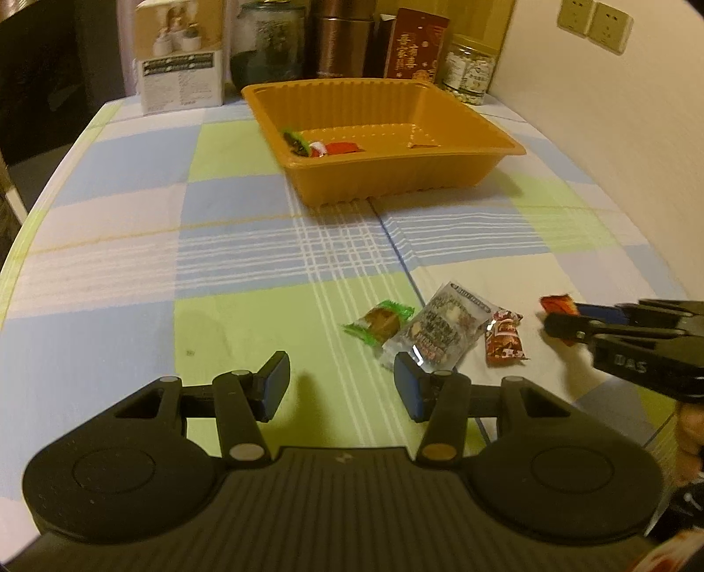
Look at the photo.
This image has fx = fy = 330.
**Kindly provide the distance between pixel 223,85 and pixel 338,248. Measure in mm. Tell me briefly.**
approx 357 mm

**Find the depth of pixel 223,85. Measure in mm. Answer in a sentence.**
It's about 417 mm away.

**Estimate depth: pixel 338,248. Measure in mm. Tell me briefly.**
Close to 269 mm.

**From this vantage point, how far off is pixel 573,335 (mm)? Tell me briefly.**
186 mm.

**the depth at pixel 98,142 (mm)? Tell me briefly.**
347 mm from the camera.

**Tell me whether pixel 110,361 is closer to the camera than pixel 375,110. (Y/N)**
Y

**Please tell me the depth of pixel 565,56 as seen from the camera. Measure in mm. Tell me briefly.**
Roughly 429 mm.

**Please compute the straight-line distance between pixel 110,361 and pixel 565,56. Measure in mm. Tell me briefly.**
~822 mm

